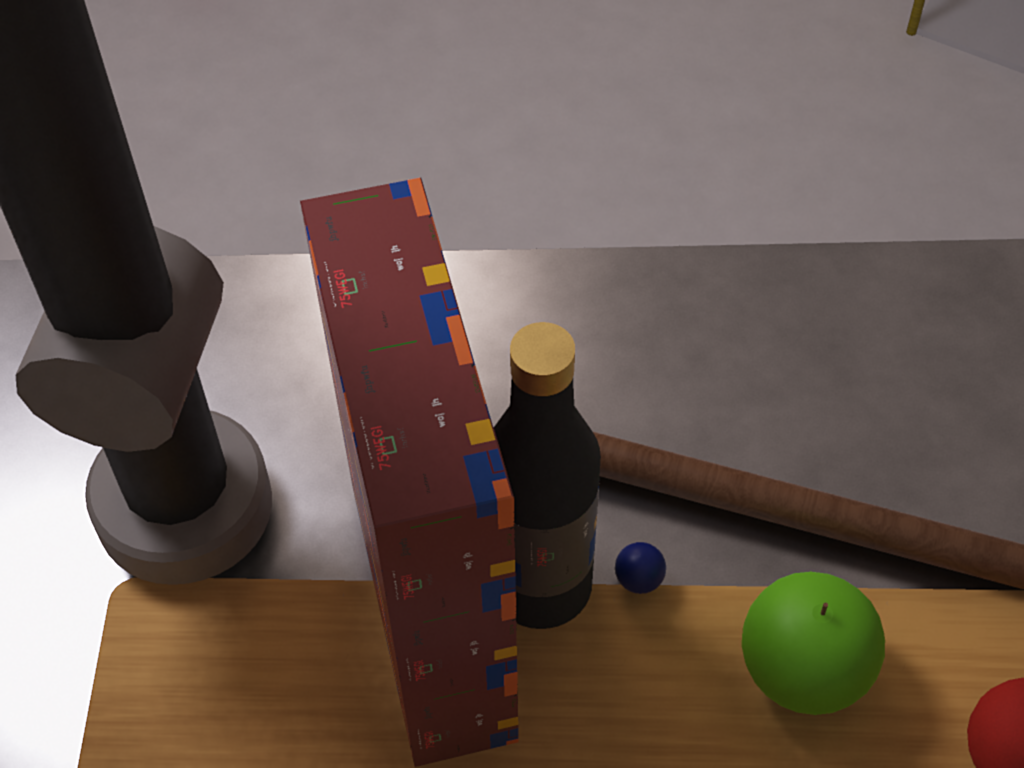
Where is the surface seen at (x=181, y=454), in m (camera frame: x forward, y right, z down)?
(0.848, -0.178, 0.038)

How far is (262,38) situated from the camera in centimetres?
218.5

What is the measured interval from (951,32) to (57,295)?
170.8 cm

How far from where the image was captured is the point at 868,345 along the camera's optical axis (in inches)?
39.70

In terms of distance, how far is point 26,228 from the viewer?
0.688 m

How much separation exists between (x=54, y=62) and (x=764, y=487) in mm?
482

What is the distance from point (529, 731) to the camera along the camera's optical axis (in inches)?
33.91

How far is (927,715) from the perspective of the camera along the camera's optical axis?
864mm

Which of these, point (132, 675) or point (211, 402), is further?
point (211, 402)

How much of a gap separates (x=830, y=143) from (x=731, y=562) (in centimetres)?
124.9

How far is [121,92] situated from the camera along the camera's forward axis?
6.985ft

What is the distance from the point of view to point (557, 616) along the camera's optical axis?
886 mm

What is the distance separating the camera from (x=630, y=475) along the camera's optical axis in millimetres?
932

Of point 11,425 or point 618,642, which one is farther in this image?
point 11,425

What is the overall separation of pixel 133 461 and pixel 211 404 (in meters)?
0.149

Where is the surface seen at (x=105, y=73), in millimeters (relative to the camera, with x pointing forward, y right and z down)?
(659, -170, -130)
